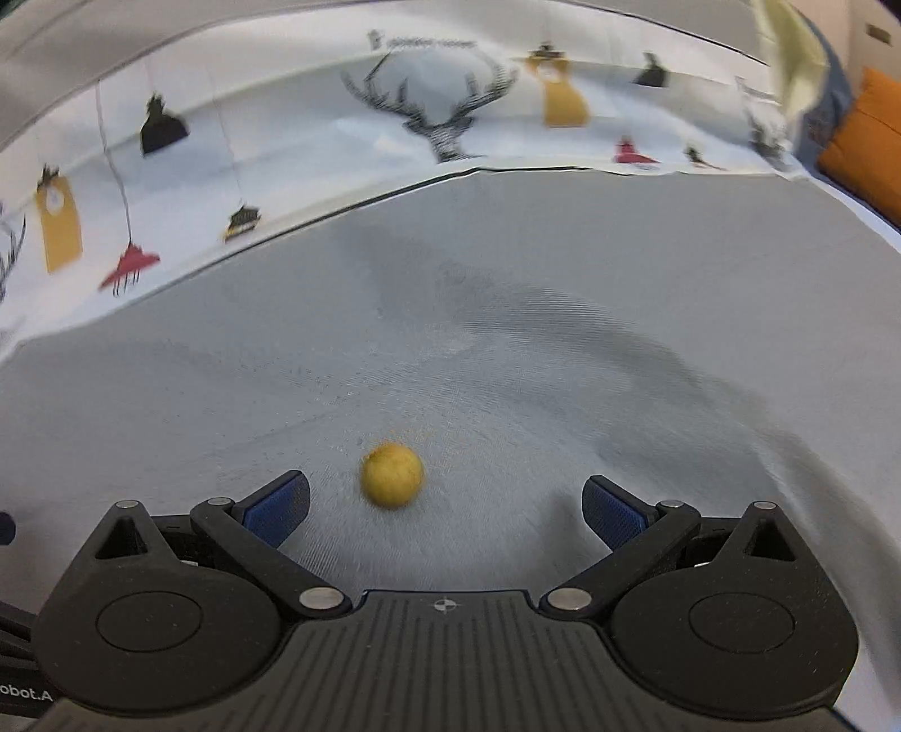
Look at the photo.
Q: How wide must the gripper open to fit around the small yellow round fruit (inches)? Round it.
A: 1 inch
